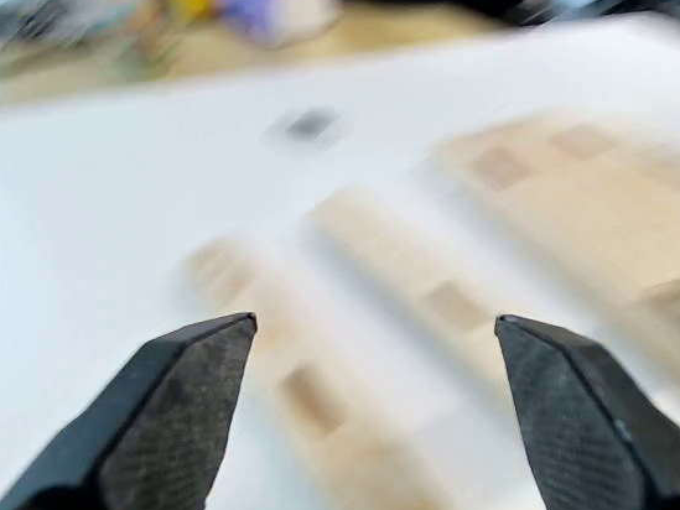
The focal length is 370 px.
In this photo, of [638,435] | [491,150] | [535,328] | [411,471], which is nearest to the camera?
[638,435]

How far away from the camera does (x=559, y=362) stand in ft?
0.214

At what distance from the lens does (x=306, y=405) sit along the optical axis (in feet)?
0.518

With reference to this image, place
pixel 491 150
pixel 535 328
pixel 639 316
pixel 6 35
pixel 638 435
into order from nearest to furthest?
pixel 638 435 < pixel 535 328 < pixel 639 316 < pixel 491 150 < pixel 6 35

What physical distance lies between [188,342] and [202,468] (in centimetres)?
2.4

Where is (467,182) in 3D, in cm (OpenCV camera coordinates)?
(9.0, -5.1, 26.4)

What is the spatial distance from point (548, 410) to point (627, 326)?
0.163 metres

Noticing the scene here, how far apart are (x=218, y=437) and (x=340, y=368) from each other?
9.8 cm

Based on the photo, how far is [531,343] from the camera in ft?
0.249

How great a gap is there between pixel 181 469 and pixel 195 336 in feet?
0.079

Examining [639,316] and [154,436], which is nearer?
[154,436]

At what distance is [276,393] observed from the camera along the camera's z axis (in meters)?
0.163

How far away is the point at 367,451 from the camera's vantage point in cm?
14.4

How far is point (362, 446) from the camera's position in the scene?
0.145m

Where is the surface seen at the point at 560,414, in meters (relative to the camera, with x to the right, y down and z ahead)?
(0.040, 0.029, 0.064)

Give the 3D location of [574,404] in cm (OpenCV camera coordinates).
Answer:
(4.0, 2.5, 6.0)

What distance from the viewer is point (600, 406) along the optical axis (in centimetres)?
5.4

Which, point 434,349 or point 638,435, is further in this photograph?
point 434,349

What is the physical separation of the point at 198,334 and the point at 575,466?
73 millimetres

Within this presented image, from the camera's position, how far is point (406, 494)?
0.433 ft

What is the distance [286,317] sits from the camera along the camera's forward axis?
191 mm

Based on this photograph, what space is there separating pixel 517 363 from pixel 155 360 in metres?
0.076

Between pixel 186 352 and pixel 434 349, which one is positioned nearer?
pixel 186 352
